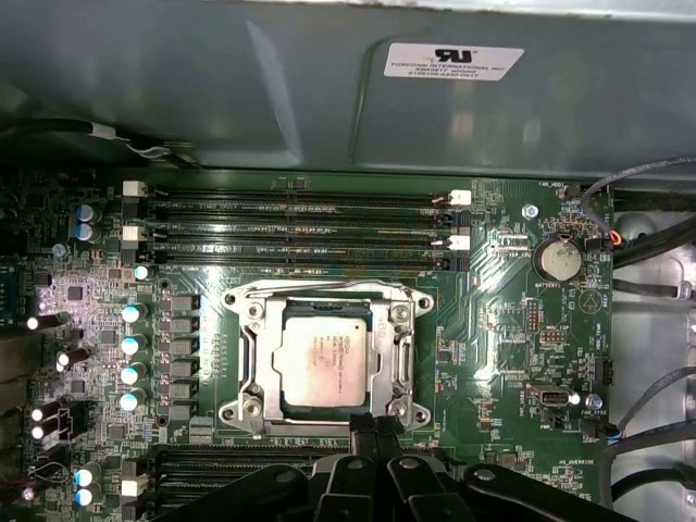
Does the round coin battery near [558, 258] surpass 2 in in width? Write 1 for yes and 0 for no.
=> 0
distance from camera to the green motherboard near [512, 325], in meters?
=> 0.214 m
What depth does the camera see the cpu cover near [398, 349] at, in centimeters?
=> 20.5 cm
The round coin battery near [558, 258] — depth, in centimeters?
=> 20.8 cm
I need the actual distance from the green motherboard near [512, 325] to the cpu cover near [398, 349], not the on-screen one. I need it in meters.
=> 0.059 m
